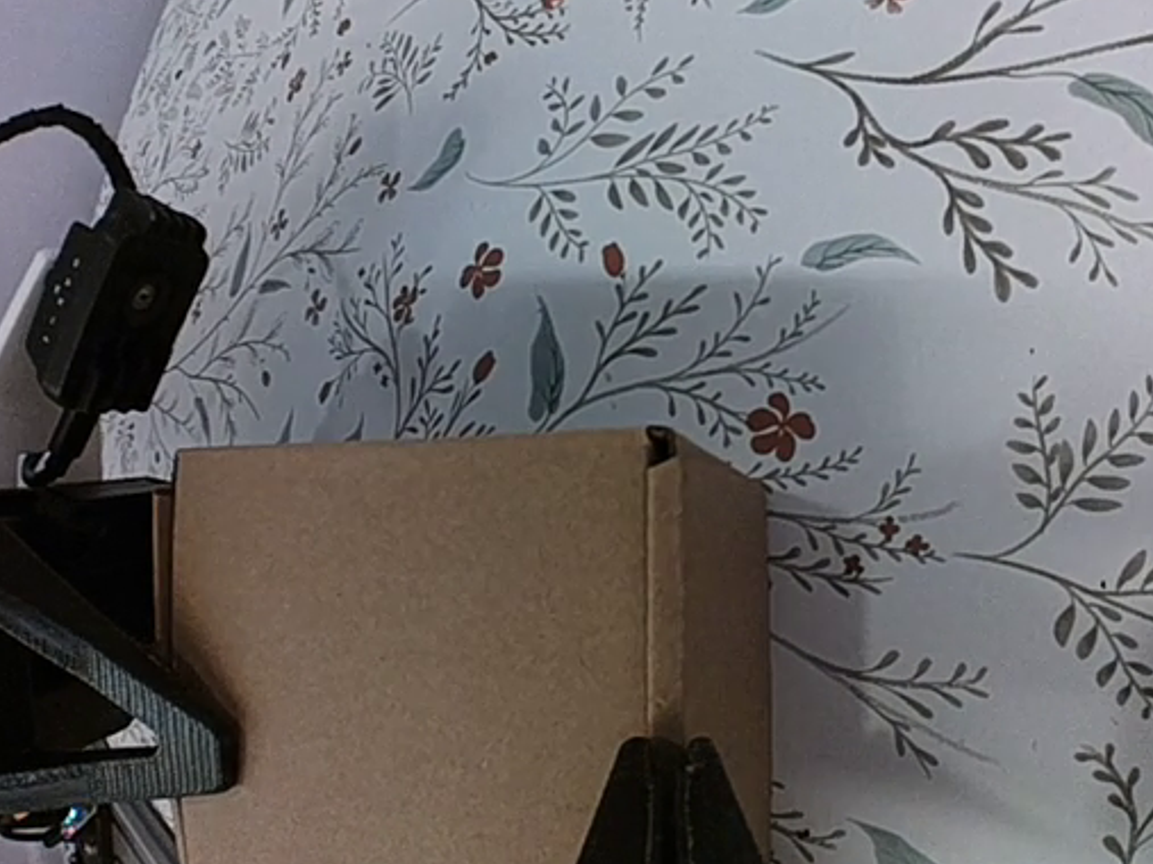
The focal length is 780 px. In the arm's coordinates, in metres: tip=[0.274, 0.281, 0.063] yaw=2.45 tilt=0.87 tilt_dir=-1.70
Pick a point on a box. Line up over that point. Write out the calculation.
Box: pixel (408, 674)
Where the gripper would land: (667, 769)
Gap right in the image: about -0.042 m
Gap up in the image: about 0.010 m
Image right, in the arm's axes = (cos(yaw), sin(yaw)) = (cos(2.45), sin(2.45)) = (-0.770, 0.638)
Image up, in the arm's axes = (-sin(yaw), cos(yaw)) = (-0.638, -0.770)
Move = gap right * image right + gap up * image up = -0.042 * (-0.770, 0.638) + 0.010 * (-0.638, -0.770) = (0.026, -0.034) m
New position = tip + move = (0.274, 0.281) + (0.026, -0.034) = (0.300, 0.247) m
Length of the move = sqrt(0.026^2 + (-0.034)^2) = 0.043 m
Lined up to begin with (within 0.02 m)? 0.043 >= 0.02, so no
